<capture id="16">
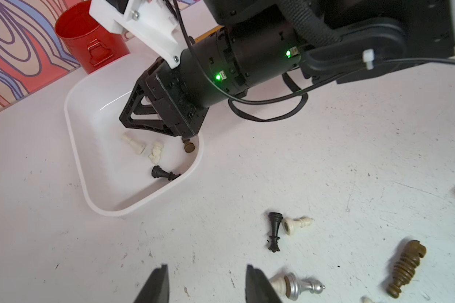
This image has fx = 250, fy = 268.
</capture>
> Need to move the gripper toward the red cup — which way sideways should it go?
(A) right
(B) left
(B)
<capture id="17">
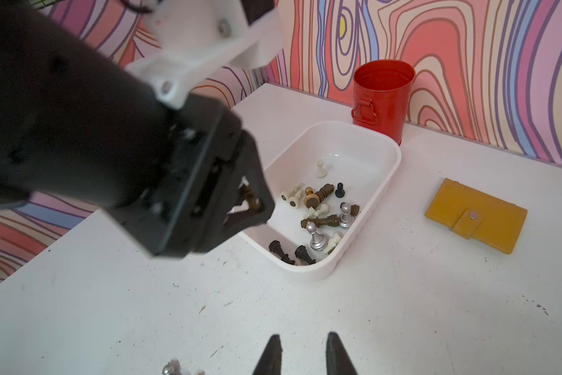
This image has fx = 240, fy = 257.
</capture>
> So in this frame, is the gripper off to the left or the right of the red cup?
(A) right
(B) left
(B)
